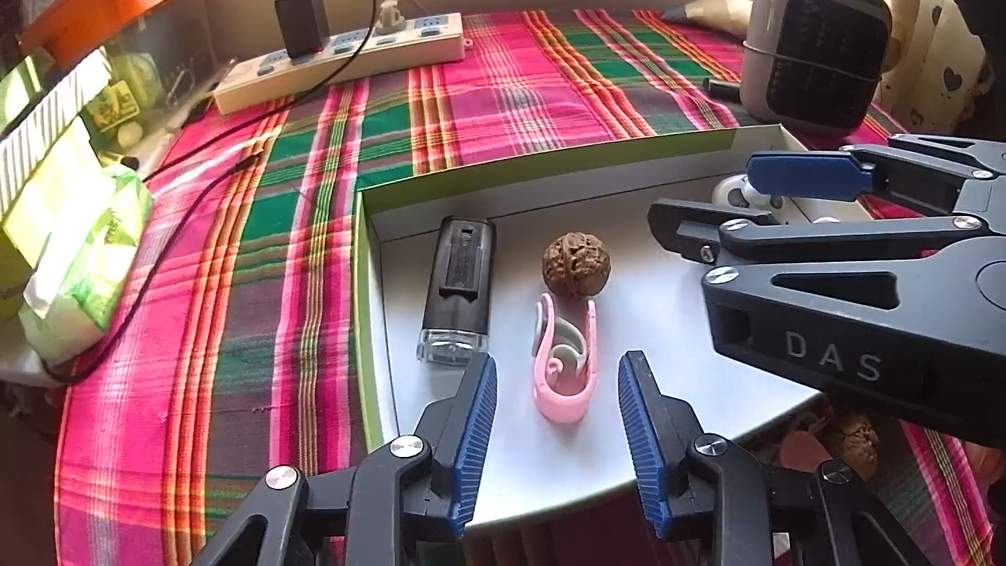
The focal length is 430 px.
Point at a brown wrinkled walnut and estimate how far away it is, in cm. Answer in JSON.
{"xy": [576, 263], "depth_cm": 16.7}
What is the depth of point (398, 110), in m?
0.29
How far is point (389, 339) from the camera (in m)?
0.17
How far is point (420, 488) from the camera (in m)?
0.07
